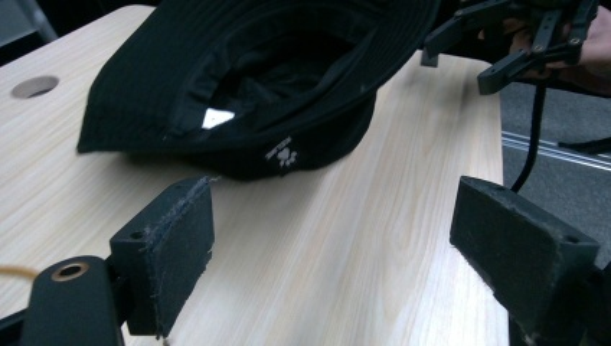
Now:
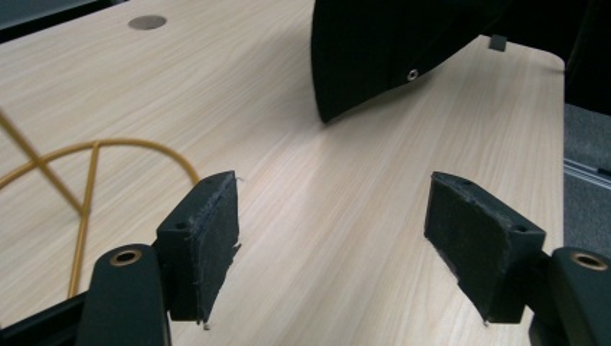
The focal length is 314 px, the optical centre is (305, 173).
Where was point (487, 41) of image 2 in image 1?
[419, 57]
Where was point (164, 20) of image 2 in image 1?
[56, 82]
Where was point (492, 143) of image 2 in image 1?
[427, 191]
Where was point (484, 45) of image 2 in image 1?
[416, 62]
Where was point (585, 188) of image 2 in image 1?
[548, 163]
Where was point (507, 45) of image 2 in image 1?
[440, 58]
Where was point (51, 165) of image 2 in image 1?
out of view
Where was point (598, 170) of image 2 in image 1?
[558, 144]
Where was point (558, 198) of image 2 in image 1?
hidden
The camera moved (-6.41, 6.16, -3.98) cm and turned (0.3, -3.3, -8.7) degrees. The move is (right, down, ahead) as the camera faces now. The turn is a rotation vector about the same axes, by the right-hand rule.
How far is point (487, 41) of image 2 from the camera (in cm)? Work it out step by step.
Match in image 1: (419, 57)
Lens distortion: small
Corrected for the turn = (419, 57) rotated by (-0.3, 3.3, 8.7) degrees = (456, 76)
Disparity in y = 76 - 41 = 35 px
Pixels from centre = 76 - 173 = -97 px
Depth = (focal length * move down - pixels from centre * move ahead) / disparity = (314 * 6.16 - (-97) * (-3.98)) / 35 = (1934.24 - 386.06) / 35 = 1548.18 / 35 = 44.2 cm
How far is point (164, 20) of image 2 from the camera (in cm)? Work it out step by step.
Match in image 1: (56, 82)
Lens distortion: small
Corrected for the turn = (56, 82) rotated by (-0.3, 3.3, 8.7) degrees = (100, 54)
Disparity in x = 100 - 164 = -64 px
Pixels from centre = 100 - 305 = -205 px
Depth = (focal length * move right - pixels from centre * move ahead) / disparity = (314 * (-6.41) - (-205) * (-3.98)) / (-64) = (-2012.74 - 815.9) / (-64) = -2828.64 / (-64) = 44.2 cm
